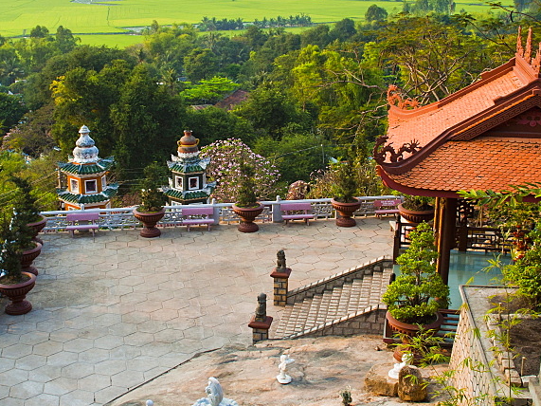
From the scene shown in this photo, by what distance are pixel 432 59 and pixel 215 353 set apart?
16.4 meters

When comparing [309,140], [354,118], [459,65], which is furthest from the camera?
[309,140]

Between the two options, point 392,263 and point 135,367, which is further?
point 392,263

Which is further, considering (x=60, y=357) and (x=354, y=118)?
(x=354, y=118)

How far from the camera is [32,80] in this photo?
75775 millimetres

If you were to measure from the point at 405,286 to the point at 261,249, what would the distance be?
260 inches

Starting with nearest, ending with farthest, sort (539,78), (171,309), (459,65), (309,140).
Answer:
(539,78) < (171,309) < (459,65) < (309,140)

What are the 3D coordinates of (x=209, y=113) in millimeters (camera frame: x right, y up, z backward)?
(-4443, 6568, -51617)

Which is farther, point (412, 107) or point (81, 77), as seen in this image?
point (81, 77)

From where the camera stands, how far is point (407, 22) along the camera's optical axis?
27429mm

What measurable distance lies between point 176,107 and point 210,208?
32173 mm

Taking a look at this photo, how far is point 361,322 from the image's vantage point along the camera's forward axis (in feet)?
42.8

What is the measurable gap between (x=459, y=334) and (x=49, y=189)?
36741mm

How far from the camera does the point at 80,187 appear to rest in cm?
2466

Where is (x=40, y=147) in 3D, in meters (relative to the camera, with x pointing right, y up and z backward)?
(-18.04, 4.35, -55.06)

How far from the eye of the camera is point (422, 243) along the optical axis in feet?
36.4

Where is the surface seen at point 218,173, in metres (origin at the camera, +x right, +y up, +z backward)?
(-2.15, 1.24, -29.20)

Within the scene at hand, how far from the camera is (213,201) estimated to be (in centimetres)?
2579

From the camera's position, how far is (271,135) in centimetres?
5328

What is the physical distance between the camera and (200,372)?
37.9 ft

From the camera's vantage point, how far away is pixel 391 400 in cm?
962

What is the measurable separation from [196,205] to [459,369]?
9.94m

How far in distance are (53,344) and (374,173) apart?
12914 millimetres
